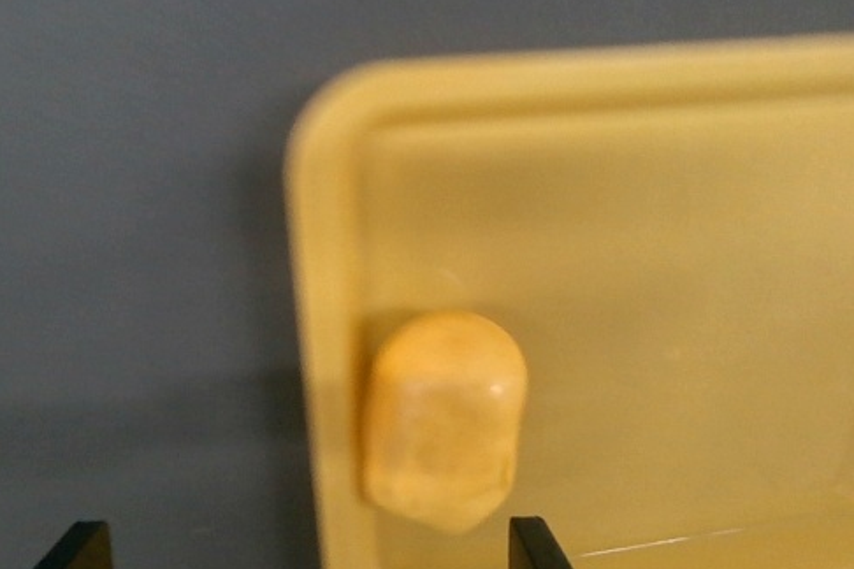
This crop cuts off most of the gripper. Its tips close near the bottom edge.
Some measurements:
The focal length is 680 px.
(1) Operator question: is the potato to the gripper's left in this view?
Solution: no
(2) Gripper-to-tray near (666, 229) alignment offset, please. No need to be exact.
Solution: I'd say 5 inches right and 3 inches up.
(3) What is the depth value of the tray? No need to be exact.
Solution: About 11 inches.
